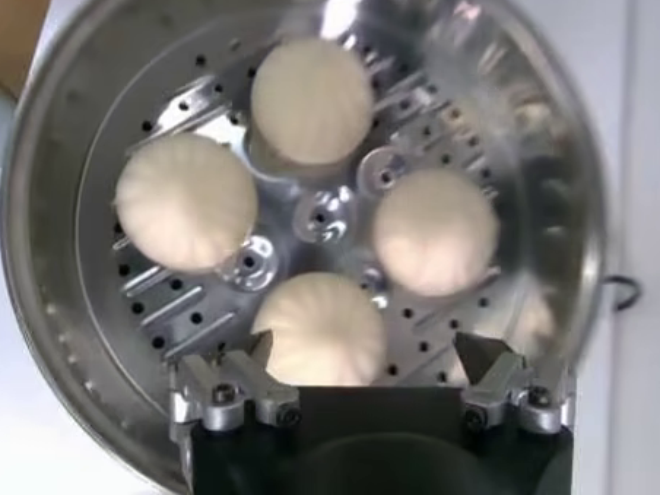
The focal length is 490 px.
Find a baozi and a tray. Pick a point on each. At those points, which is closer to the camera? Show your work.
Baozi: at (437, 232), depth ≈ 27.0 cm
Tray: at (326, 219), depth ≈ 30.5 cm
Compare the depths: 27.0 < 30.5
Answer: baozi
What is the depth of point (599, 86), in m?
0.533
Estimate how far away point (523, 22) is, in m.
0.270
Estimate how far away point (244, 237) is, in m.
0.274
